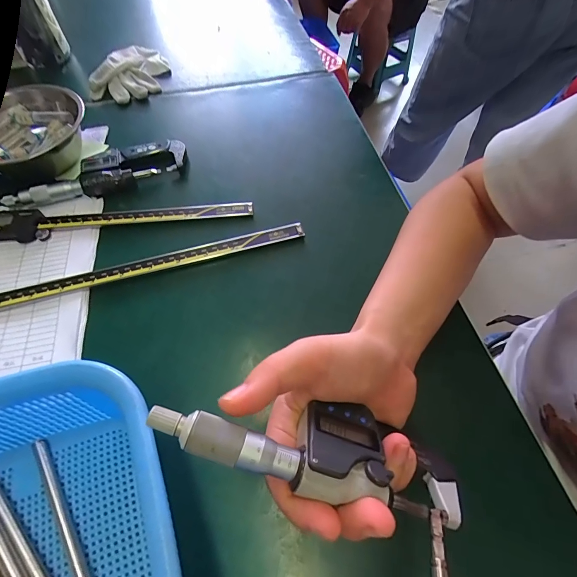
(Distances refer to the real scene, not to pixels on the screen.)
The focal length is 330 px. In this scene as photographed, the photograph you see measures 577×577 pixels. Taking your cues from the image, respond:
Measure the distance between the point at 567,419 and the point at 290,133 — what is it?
37.6 centimetres

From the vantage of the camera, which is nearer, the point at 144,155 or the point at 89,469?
the point at 89,469

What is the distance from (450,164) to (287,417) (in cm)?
125.4

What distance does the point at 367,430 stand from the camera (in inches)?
7.02

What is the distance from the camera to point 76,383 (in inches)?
7.36

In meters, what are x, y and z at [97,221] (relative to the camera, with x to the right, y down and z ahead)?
(-0.188, -0.066, 0.325)

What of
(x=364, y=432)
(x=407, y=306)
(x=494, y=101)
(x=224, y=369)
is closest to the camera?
(x=364, y=432)

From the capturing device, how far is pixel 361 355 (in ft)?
0.596

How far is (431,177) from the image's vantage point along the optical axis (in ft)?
4.069

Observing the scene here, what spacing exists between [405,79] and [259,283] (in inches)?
69.02

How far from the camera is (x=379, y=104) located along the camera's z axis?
1.605 metres

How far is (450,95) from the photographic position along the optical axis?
0.815 metres

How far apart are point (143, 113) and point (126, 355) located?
32.3cm

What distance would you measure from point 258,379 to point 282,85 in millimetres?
426

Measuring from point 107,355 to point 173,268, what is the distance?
0.298 feet

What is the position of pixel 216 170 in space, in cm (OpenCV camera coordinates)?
(-8.1, -13.3, 37.2)

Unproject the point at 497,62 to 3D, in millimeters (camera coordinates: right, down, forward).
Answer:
(425, -459, 668)

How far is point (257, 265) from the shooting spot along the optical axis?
306 mm

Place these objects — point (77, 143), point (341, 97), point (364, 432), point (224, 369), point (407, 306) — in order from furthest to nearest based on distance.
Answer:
point (341, 97) → point (77, 143) → point (224, 369) → point (407, 306) → point (364, 432)

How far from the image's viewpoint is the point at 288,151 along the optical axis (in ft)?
1.258

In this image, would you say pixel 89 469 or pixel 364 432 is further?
pixel 89 469

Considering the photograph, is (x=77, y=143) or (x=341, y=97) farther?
(x=341, y=97)

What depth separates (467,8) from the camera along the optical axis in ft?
2.127
